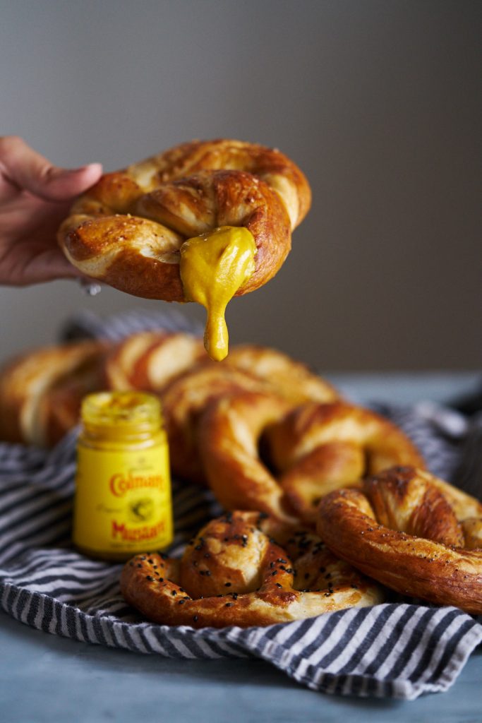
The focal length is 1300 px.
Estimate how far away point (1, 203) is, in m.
0.779
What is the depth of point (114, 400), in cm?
71.2
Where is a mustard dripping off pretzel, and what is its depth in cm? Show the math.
Position in the image: (216, 277)
Edges: (210, 356), (221, 226)
Span in the image = sqrt((221 - 210)^2 + (356 - 226)^2) = 130 px
Real span: about 5.8 cm
Distance from the camera = focal length * real span / span in the image = 1300 * 5.8 / 130 = 58.0 cm
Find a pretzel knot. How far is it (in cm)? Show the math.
Position in the image: (244, 578)
Edges: (121, 580), (377, 584)
Span in the image = sqrt((377 - 121)^2 + (584 - 580)^2) = 256 px
Real span: about 11.9 cm
Distance from the camera = focal length * real span / span in the image = 1300 * 11.9 / 256 = 60.4 cm
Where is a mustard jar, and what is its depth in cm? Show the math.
Position in the image: (122, 477)
Edges: (122, 392), (122, 560)
Span in the image = 560 - 392 = 168 px
Real span: about 8.8 cm
Distance from the camera = focal length * real span / span in the image = 1300 * 8.8 / 168 = 68.1 cm
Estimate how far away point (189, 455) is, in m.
0.764
